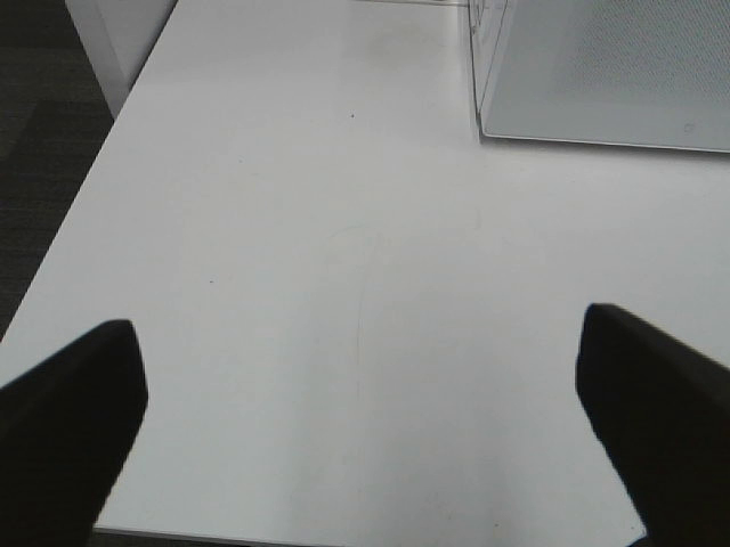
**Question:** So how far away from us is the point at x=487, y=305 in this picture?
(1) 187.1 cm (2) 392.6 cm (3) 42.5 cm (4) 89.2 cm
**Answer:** (3)

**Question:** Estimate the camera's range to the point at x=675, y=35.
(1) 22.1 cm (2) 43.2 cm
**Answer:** (2)

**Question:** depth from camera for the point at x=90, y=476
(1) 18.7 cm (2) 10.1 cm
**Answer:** (2)

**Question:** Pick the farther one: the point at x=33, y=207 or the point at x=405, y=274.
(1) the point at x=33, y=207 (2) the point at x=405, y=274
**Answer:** (1)

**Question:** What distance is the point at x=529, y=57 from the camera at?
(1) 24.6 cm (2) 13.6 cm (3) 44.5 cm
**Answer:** (3)

